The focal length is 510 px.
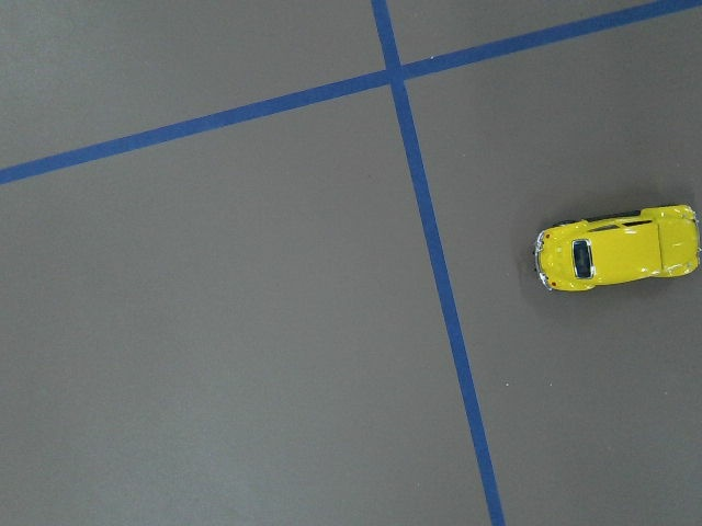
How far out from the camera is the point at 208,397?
1.241ft

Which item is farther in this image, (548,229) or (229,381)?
(229,381)

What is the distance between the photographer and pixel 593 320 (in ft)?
1.21

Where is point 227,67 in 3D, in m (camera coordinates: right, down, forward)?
(-0.085, -0.136, 0.350)

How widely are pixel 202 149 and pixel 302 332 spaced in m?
0.15

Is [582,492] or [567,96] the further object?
[582,492]

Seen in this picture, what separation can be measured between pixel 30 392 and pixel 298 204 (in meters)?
0.25

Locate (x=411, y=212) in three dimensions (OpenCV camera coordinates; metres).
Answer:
(0.043, -0.038, 0.360)

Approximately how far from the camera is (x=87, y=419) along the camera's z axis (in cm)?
38.1

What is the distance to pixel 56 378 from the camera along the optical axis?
1.240ft

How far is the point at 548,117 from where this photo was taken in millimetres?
351

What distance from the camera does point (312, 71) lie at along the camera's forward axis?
0.35 m

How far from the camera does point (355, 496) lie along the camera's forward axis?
38.6 cm

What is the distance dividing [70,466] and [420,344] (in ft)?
0.92

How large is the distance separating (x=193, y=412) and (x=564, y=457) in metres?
0.28

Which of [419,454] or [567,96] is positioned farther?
[419,454]

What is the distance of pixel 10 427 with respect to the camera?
383mm

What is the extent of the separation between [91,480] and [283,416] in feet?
0.51

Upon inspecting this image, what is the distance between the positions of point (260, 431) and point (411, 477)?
0.390ft

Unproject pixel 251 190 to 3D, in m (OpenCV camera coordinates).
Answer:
(-0.070, -0.053, 0.359)

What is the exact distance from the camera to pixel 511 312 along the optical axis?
0.37 meters
